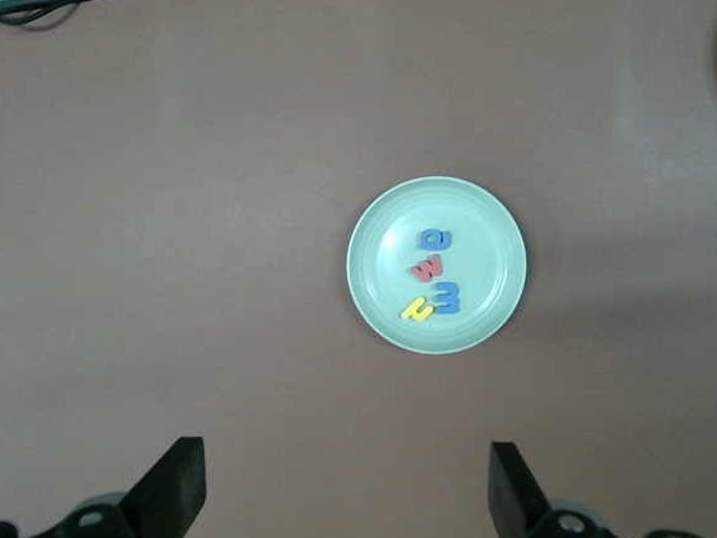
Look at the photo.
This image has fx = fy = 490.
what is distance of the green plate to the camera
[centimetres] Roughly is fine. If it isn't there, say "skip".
57
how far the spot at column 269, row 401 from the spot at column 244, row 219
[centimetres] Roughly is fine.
23
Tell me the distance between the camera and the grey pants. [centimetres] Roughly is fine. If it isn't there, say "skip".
skip
